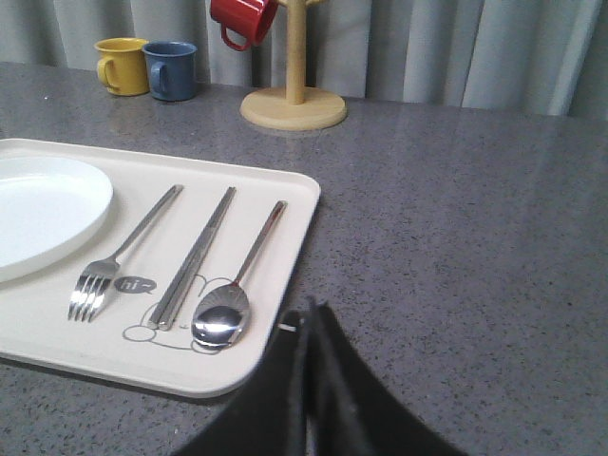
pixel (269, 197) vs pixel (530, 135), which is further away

pixel (530, 135)

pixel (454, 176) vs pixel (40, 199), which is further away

pixel (454, 176)

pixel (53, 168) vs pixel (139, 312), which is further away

pixel (53, 168)

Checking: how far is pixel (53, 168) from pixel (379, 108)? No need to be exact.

around 43 cm

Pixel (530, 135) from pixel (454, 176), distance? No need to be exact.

around 17 cm

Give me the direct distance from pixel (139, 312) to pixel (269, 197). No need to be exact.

around 18 cm

